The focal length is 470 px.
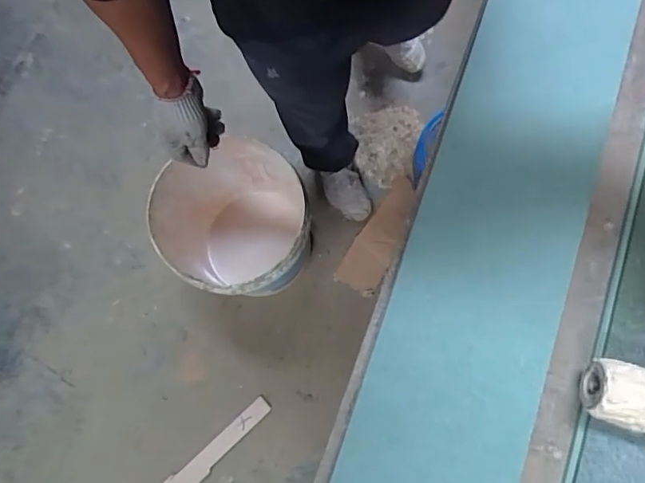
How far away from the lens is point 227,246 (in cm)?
124.6

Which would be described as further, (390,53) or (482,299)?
(390,53)

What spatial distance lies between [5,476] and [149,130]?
917mm

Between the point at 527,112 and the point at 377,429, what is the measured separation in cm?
34.8

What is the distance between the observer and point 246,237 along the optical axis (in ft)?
4.090

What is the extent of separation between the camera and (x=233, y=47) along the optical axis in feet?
4.414

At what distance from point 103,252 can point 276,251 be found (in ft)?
1.561

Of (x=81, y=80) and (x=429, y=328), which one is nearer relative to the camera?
(x=429, y=328)

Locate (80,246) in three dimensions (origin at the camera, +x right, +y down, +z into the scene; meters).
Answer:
(-0.661, 0.014, 1.325)

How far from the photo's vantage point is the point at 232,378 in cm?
117.0

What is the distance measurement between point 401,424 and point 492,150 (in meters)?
0.280

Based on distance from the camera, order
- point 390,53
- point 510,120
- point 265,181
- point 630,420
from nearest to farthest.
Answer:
point 630,420 → point 510,120 → point 265,181 → point 390,53

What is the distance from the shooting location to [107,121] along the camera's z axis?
1.386 metres

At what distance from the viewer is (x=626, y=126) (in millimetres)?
500

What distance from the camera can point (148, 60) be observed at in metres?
0.563

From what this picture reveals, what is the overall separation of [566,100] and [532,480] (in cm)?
37.5

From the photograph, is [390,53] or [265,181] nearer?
[265,181]

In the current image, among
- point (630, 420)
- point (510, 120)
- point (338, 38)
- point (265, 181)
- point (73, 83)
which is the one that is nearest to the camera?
point (630, 420)

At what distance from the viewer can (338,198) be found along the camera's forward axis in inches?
49.02

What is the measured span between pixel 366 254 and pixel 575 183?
2.585 ft

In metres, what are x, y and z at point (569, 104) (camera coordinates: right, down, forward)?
(0.254, -0.141, 0.478)

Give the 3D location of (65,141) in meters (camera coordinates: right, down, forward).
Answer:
(-0.727, -0.284, 1.377)

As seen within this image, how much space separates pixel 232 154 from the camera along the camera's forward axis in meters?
1.158
